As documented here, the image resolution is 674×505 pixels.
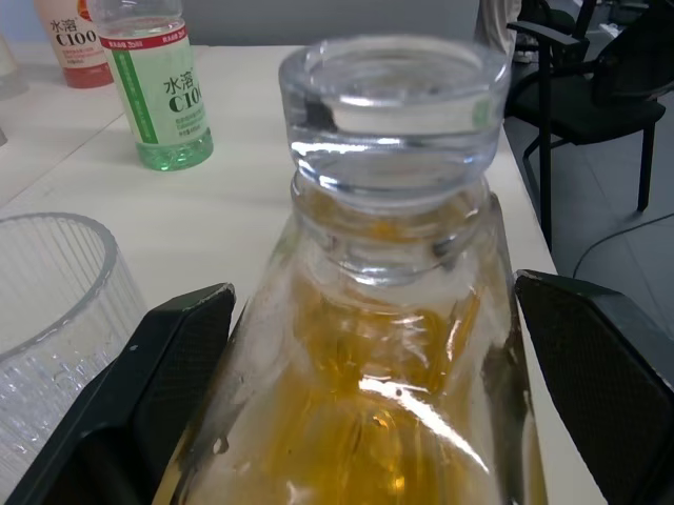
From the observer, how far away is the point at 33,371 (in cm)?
10.0

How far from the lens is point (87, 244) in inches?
5.47

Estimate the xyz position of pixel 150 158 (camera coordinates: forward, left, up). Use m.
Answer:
(0.339, 0.153, 0.077)

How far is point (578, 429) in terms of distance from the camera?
74 mm

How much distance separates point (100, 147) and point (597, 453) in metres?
0.431

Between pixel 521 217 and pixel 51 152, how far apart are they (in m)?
0.406

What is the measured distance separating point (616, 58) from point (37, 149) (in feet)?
4.351

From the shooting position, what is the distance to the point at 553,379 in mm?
82

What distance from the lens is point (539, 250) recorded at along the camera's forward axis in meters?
0.243

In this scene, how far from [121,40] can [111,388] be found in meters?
0.300

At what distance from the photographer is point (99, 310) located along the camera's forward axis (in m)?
0.112

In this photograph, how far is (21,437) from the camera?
4.28 inches

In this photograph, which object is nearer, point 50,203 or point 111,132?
point 50,203

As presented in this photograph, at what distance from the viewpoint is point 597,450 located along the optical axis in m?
0.068

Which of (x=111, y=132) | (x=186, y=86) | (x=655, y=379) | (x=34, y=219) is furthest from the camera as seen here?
(x=111, y=132)

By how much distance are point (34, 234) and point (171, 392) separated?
10.7 centimetres

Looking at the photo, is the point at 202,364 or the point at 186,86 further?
the point at 186,86

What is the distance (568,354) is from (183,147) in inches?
12.61

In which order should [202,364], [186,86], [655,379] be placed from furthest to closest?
[186,86] > [202,364] > [655,379]

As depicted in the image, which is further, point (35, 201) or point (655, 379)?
point (35, 201)

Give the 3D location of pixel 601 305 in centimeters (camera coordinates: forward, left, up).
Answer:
(7.2, -4.7, -1.0)

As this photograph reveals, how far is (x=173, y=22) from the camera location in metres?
0.293

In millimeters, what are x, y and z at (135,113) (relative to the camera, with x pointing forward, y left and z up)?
(316, 154, 106)
